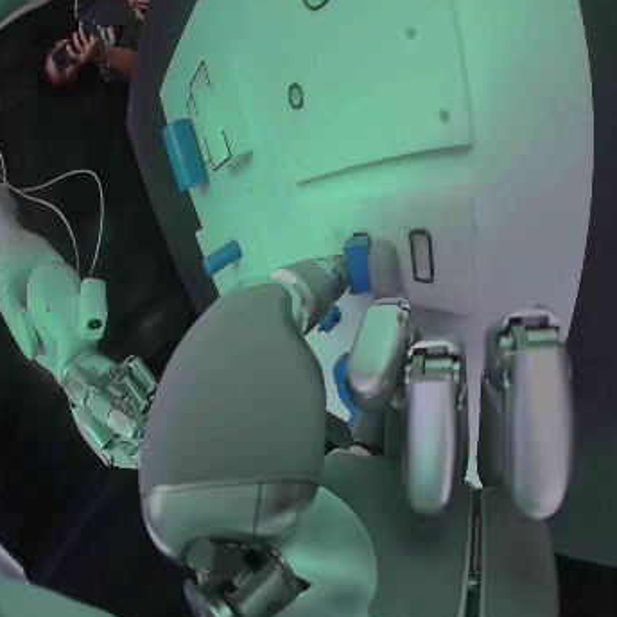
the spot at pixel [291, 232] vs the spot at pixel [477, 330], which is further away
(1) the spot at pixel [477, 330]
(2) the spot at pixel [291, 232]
(2) the spot at pixel [291, 232]
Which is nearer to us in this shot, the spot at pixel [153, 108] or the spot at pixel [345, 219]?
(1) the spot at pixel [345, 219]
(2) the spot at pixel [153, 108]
(1) the spot at pixel [345, 219]
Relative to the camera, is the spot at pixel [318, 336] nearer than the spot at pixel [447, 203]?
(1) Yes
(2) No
(2) No
